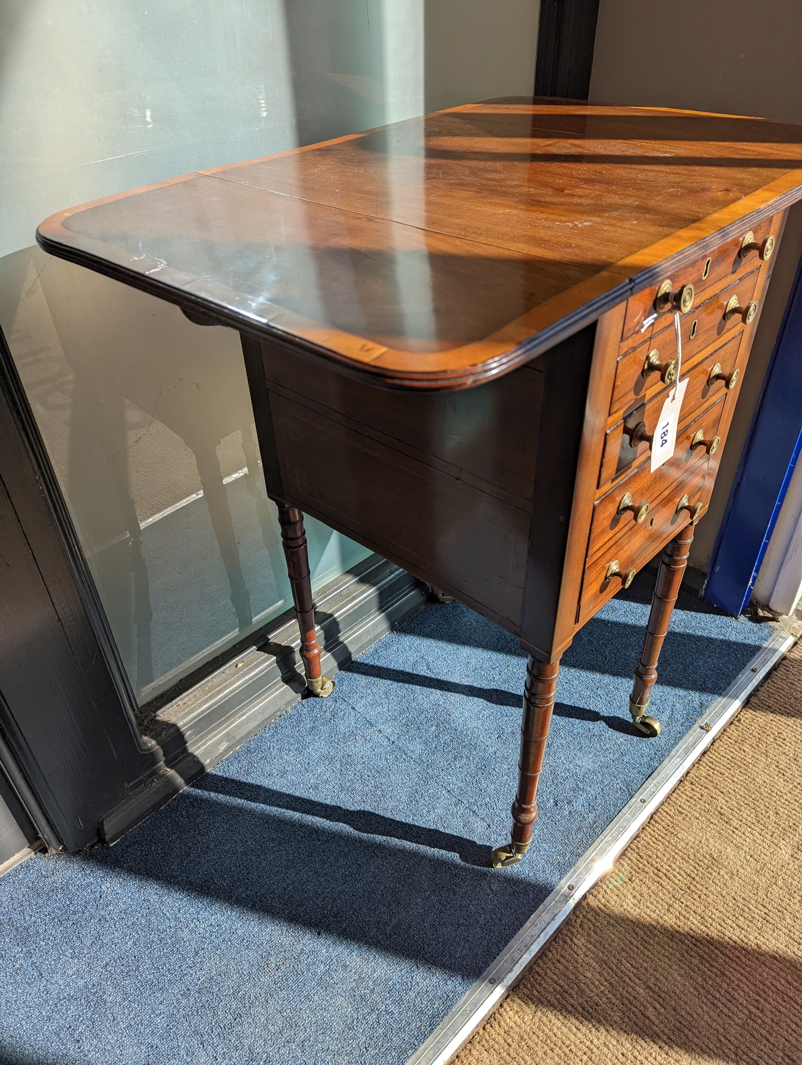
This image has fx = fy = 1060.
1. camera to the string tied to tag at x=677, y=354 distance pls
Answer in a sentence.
The distance from the camera to the string tied to tag at x=677, y=354 is 119.2 centimetres.
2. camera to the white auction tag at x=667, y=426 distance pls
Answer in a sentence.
The distance from the camera to the white auction tag at x=667, y=426 is 126.7 centimetres.
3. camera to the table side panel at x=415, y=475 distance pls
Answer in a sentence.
The distance from the camera to the table side panel at x=415, y=475 is 130.4 centimetres.
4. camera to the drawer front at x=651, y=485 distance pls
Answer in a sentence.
The distance from the camera to the drawer front at x=651, y=485 is 131.8 centimetres.
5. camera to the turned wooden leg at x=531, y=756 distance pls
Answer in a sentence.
The distance from the camera to the turned wooden leg at x=531, y=756 is 142.4 centimetres.
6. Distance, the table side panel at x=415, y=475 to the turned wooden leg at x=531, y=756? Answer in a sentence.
Taking depth into account, the table side panel at x=415, y=475 and the turned wooden leg at x=531, y=756 are 42.1 centimetres apart.
